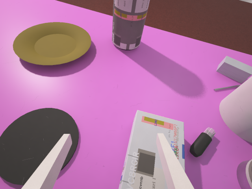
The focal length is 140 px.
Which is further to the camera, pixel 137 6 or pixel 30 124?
pixel 137 6

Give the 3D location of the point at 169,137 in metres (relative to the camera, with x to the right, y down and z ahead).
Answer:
(0.054, 0.054, 0.170)

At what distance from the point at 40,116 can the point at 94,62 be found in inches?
5.34

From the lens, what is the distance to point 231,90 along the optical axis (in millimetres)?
273

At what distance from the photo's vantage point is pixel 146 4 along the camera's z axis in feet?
0.792

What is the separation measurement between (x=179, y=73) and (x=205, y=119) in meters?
0.104

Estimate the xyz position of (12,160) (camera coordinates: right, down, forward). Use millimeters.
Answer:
(-131, 76, 159)

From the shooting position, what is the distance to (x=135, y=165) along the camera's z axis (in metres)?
0.148

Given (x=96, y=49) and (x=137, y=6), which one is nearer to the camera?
(x=137, y=6)

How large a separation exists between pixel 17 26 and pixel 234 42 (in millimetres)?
2821

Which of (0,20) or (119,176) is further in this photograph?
(0,20)

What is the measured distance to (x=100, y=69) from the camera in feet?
0.870

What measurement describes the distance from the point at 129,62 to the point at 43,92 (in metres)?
0.166

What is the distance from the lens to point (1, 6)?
0.355 metres

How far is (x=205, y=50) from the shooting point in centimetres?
34.6

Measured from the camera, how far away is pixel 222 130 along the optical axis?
0.716ft

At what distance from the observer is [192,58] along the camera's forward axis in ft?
1.047

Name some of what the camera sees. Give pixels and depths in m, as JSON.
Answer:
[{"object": "plug", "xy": [202, 142], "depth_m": 0.190}, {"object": "box", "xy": [146, 152], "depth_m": 0.157}, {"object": "block", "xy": [234, 69], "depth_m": 0.279}, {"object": "can", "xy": [128, 23], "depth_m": 0.255}, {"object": "coaster", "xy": [34, 142], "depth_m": 0.173}, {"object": "plate", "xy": [52, 43], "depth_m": 0.287}]
